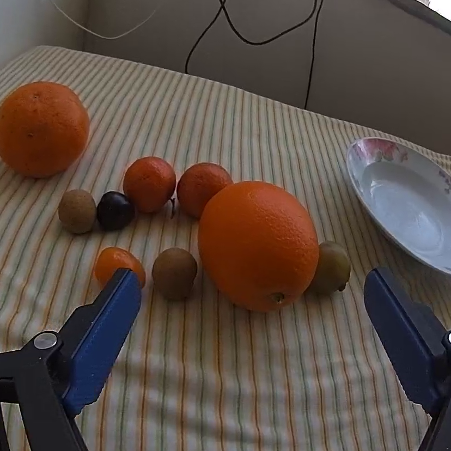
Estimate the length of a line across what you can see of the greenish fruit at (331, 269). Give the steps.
Actual size ≈ 3.3 cm
Endpoints: (326, 295), (338, 244)
Apparent size = sqrt((338 - 326)^2 + (295 - 244)^2) = 52 px
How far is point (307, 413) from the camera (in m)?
0.14
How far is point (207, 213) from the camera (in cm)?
17.3
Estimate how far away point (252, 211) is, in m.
0.16
